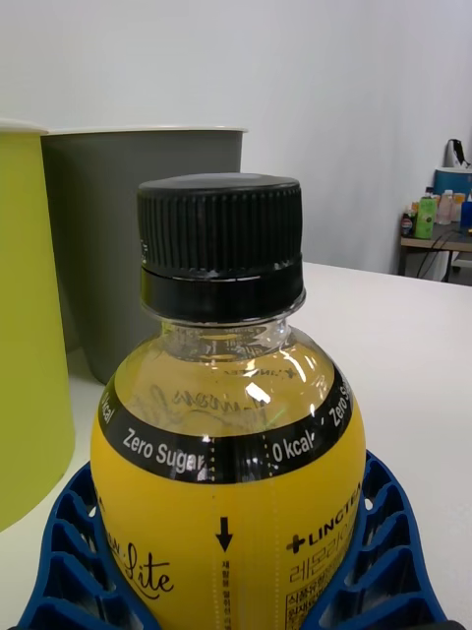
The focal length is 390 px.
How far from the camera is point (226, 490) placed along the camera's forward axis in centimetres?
7.9

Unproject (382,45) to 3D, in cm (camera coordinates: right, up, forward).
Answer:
(39.1, 72.0, 101.6)

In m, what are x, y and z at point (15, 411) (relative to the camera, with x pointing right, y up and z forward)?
(-0.130, -0.056, 0.226)

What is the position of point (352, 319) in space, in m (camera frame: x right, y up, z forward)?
(0.157, -0.003, 0.516)

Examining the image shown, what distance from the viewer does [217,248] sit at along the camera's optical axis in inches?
3.04

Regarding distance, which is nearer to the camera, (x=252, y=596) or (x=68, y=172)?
(x=252, y=596)

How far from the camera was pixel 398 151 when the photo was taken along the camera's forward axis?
134.5 centimetres

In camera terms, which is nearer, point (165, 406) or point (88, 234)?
point (165, 406)

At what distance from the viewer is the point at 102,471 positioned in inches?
3.60

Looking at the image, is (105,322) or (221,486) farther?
(105,322)

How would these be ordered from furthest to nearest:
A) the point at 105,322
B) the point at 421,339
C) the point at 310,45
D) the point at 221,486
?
the point at 310,45
the point at 421,339
the point at 105,322
the point at 221,486

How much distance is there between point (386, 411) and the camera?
1.105 feet

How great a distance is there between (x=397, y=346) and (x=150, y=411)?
41.2cm

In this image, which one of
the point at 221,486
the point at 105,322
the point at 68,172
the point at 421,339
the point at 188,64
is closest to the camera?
the point at 221,486

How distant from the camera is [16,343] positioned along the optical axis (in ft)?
0.716

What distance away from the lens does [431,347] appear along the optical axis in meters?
0.438

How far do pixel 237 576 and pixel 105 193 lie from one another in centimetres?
26.7

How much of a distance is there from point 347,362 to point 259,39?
0.541 meters

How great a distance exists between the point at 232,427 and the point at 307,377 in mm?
23

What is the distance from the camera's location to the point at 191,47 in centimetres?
51.1

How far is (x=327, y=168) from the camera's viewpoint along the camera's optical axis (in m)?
0.917

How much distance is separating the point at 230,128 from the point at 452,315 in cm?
39.3
